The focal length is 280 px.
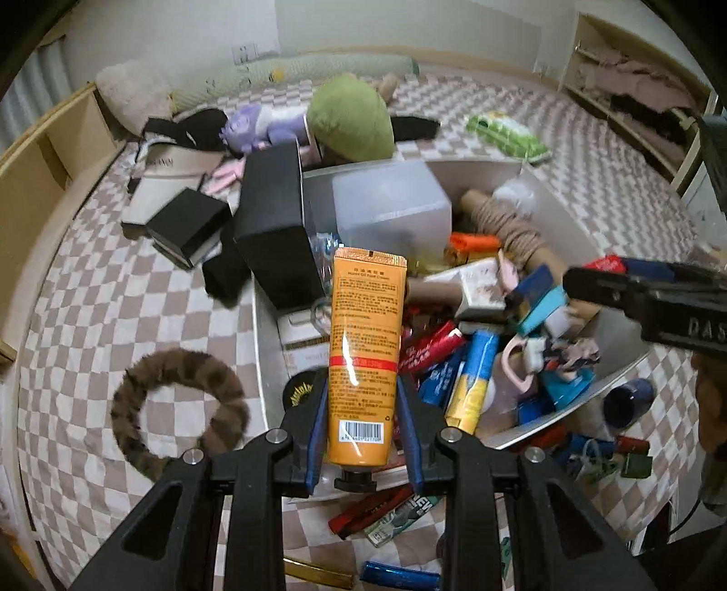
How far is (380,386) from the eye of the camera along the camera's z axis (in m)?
0.111

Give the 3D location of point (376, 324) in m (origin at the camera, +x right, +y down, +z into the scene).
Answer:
(0.007, 0.005, 0.120)

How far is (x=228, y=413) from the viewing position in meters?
0.219

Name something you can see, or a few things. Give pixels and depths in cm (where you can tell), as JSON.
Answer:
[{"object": "frosted plastic box", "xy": [390, 204], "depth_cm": 21.1}, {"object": "furry hoop", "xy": [177, 409]}, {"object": "white bin", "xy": [567, 218], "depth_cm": 22.3}, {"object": "black box", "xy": [272, 227], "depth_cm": 14.8}, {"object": "orange cream tube", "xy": [363, 345], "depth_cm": 11.6}]

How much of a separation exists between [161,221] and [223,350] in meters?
0.227

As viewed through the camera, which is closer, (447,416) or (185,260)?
(447,416)

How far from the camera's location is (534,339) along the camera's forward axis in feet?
0.565

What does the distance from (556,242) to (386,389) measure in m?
0.274

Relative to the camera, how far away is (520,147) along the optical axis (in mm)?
428

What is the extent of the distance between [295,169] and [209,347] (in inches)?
8.46

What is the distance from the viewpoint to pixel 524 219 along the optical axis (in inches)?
10.03

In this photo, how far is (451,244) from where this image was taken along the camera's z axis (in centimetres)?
21.9

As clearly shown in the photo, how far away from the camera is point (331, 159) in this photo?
1.313 feet

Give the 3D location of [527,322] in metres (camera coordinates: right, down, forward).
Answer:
(0.123, 0.008, 0.181)

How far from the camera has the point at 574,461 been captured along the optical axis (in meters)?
0.197

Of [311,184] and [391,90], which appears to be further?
[391,90]

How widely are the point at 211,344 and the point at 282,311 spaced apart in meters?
0.125

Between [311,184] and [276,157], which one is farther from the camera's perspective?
[311,184]
